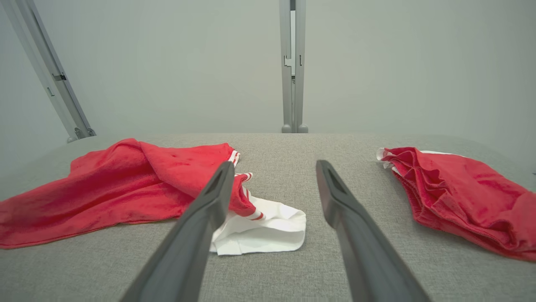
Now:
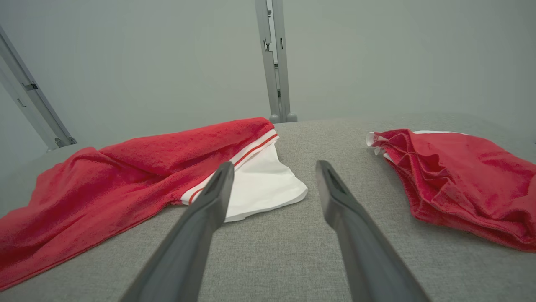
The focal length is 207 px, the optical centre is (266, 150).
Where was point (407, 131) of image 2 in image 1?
[414, 149]
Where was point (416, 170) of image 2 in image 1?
[420, 181]
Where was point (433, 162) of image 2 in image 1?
[434, 176]
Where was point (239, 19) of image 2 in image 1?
[263, 34]
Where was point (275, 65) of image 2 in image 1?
[292, 77]
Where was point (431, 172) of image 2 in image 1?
[432, 183]
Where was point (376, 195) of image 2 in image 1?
[383, 202]
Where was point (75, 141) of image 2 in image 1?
[94, 133]
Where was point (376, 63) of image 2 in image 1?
[387, 85]
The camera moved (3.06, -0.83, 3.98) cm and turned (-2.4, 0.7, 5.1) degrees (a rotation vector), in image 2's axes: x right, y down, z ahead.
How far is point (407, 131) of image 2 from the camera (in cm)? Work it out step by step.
Match in image 1: (414, 149)
Lens distortion: small
Without the rotation = (414, 149) rotated by (2.4, -0.7, -5.1) degrees = (410, 127)
Shift in y = 127 − 131 = -4 px, too small to triangulate
Estimated depth ≈ 21.7 cm
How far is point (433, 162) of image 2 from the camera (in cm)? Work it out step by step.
Match in image 1: (434, 176)
Lens distortion: small
Without the rotation = (434, 176) rotated by (2.4, -0.7, -5.1) degrees = (431, 152)
Shift in y = 152 − 162 = -10 px
Pixels from centre = 152 − 150 = 2 px
Depth = (focal length × move down − pixels from centre × move ahead) ÷ shift = (207 × (-0.83) − 2 × 3.98) ÷ (-10) = (-171.81 − 7.96) ÷ (-10) = -179.77 ÷ (-10) = 18.0 cm
